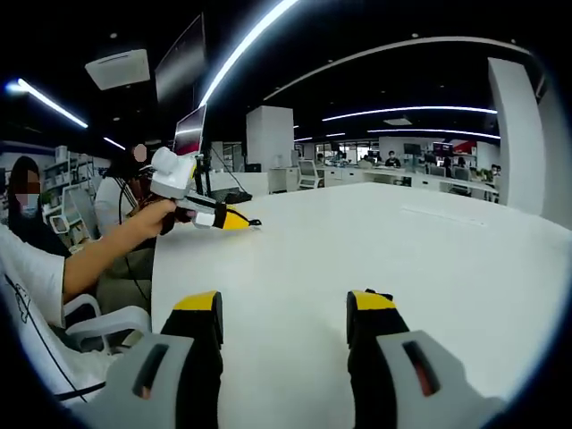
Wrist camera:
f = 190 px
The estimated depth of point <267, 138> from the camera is 4693 millimetres.
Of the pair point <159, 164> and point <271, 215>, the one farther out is point <271, 215>.
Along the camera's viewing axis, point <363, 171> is 2786 millimetres out.
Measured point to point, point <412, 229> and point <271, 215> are 362 millimetres apart.
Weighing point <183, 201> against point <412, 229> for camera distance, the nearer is point <183, 201>.
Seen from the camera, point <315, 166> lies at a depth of 3456 millimetres.
